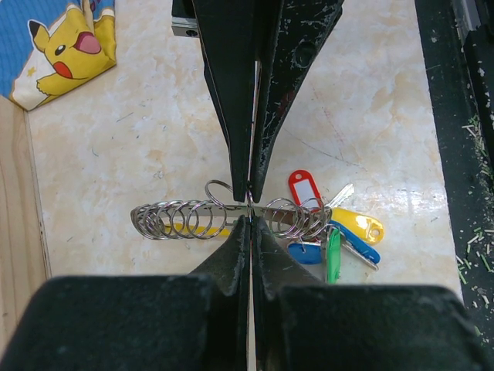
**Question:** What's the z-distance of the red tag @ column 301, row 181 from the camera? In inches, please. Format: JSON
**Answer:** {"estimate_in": 10.7}

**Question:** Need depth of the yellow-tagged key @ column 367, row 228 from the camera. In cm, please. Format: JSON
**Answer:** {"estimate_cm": 24.2}

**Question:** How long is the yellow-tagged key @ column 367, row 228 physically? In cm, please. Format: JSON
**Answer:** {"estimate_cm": 4.2}

